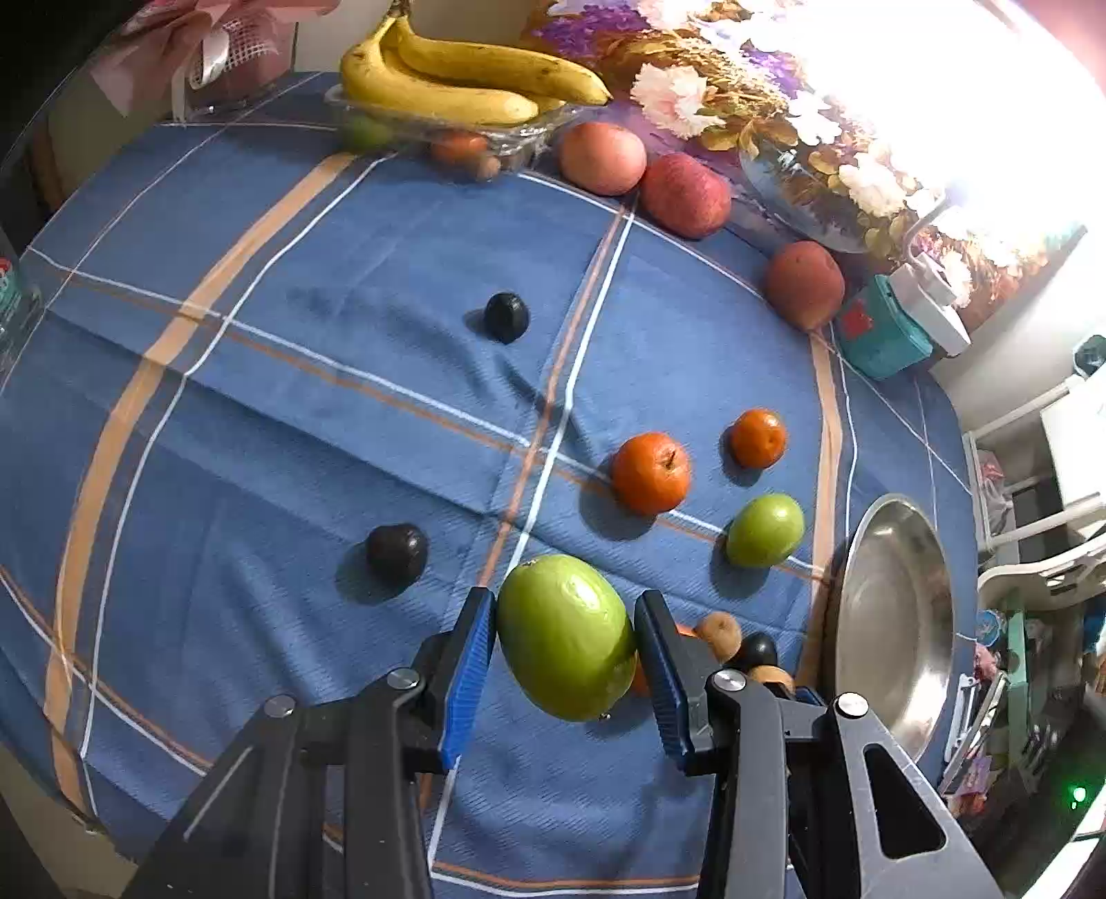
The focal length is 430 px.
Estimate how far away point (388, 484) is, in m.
0.180
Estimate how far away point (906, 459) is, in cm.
34.0
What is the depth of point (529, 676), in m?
0.104
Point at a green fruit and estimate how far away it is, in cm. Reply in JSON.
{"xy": [562, 622], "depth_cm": 10.2}
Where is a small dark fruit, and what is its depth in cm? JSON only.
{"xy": [504, 313], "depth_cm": 20.8}
